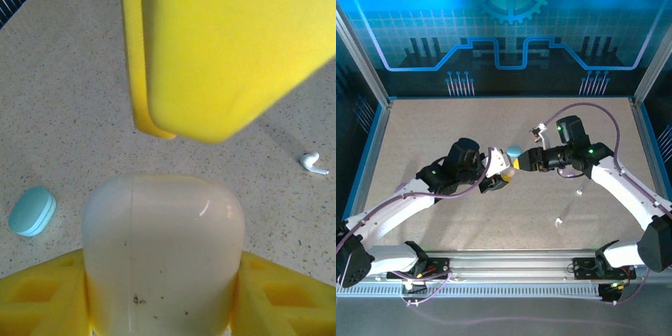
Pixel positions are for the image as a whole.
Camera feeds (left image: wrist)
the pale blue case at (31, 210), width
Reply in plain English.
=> Around 4.4 centimeters, I'd say.
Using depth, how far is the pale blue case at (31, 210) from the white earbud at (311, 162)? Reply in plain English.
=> It's about 32.5 centimeters.
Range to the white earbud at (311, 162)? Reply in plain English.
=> Roughly 30.6 centimeters from the viewpoint.
